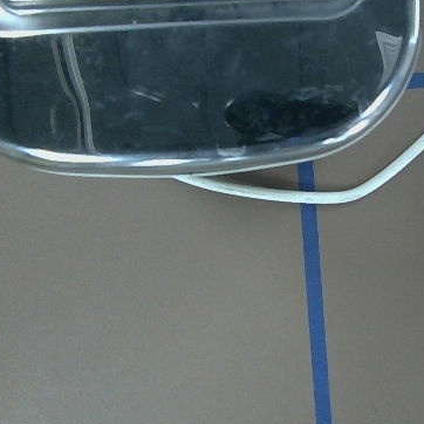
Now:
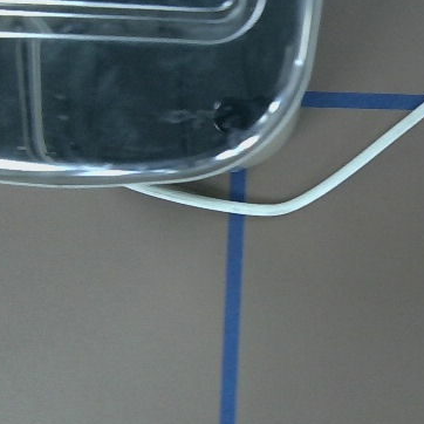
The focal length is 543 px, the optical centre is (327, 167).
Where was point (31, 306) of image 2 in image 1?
[114, 315]
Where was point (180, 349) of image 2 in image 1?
[266, 344]
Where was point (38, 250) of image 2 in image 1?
[116, 259]
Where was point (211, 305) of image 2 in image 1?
[292, 297]
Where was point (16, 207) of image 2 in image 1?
[92, 219]
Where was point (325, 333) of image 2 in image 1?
[407, 315]
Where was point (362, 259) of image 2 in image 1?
out of view
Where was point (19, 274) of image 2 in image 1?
[100, 285]
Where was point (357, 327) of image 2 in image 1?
out of view
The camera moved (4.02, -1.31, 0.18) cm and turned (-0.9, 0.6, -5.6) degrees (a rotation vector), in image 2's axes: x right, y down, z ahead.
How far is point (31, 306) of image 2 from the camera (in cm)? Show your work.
Same point in image 1: (114, 315)
Lens distortion: small
With the camera's turn undone = (114, 315) rotated by (0.9, -0.6, 5.6) degrees = (95, 285)
Shift in x = 95 - 31 = 64 px
Pixels from centre = 95 - 327 = -232 px
Depth = (focal length · move right - pixels from centre · move ahead) / shift = (543 · 4.02 - (-232) · 0.18) / 64 = (2182.86 - (-41.76)) / 64 = 2224.62 / 64 = 34.8 cm
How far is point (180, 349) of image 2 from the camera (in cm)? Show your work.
Same point in image 1: (266, 344)
Lens distortion: small
With the camera's turn undone = (266, 344) rotated by (0.9, -0.6, 5.6) degrees = (244, 328)
Shift in x = 244 - 180 = 64 px
Pixels from centre = 244 - 327 = -83 px
Depth = (focal length · move right - pixels from centre · move ahead) / shift = (543 · 4.02 - (-83) · 0.18) / 64 = (2182.86 - (-14.94)) / 64 = 2197.8 / 64 = 34.3 cm
